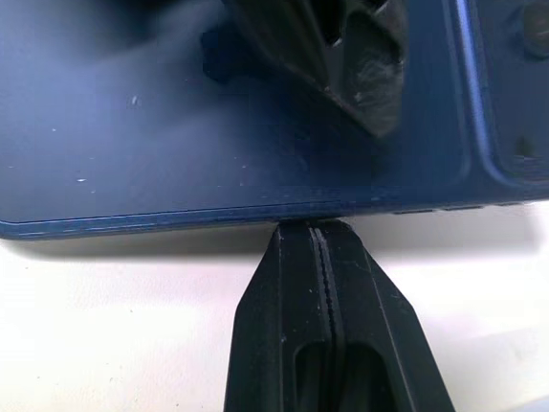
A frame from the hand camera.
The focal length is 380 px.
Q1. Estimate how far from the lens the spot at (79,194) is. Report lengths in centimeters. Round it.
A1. 9 cm.

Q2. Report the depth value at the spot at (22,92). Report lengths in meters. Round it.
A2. 0.09 m.

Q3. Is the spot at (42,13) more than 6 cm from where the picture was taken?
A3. Yes.

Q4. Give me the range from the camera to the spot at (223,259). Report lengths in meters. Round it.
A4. 0.10 m.

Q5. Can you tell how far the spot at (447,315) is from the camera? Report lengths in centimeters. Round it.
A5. 11 cm.

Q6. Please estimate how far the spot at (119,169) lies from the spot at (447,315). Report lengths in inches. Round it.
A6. 4 in.

